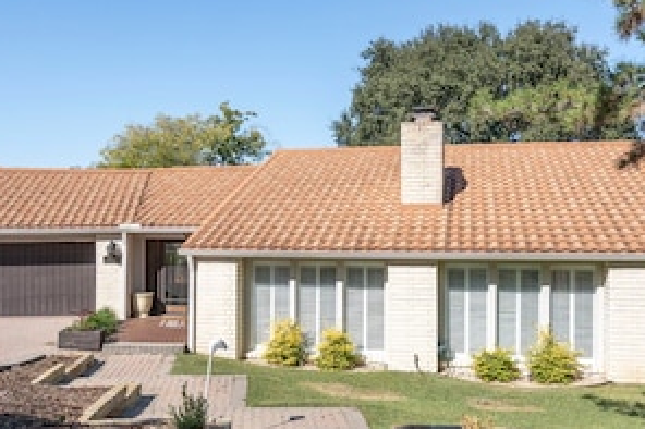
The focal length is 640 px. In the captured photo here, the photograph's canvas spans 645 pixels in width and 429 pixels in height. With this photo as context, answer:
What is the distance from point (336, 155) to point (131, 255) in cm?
721

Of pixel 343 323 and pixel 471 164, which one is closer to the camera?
pixel 343 323

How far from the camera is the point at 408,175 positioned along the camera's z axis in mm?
16242

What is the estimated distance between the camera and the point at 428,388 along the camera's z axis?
12460mm

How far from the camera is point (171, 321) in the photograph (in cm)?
1846

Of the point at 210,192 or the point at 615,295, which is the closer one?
the point at 615,295

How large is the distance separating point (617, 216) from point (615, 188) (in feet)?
5.73

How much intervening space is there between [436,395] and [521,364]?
2.96 meters

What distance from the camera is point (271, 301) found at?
1520 cm

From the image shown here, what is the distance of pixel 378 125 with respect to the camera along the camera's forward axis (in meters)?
35.6

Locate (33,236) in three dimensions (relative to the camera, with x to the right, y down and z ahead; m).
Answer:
(-9.01, 0.69, 20.11)

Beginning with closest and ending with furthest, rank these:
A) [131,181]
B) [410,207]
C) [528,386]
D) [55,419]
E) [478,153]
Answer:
[55,419]
[528,386]
[410,207]
[478,153]
[131,181]

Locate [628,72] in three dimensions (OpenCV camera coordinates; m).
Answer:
(4.06, -1.87, 8.54)

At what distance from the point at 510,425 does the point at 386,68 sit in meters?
29.9

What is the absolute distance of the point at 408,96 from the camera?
113ft

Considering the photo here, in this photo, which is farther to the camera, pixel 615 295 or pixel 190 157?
pixel 190 157

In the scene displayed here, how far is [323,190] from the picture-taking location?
690 inches

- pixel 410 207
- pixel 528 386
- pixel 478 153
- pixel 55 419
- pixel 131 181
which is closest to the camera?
pixel 55 419

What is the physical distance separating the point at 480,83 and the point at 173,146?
17.8m

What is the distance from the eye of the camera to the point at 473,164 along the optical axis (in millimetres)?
18463

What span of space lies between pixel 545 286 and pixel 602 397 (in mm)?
2694

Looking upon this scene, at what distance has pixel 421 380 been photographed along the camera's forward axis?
1326 cm

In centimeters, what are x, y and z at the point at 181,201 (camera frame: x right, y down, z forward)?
(-474, -43, 2172)
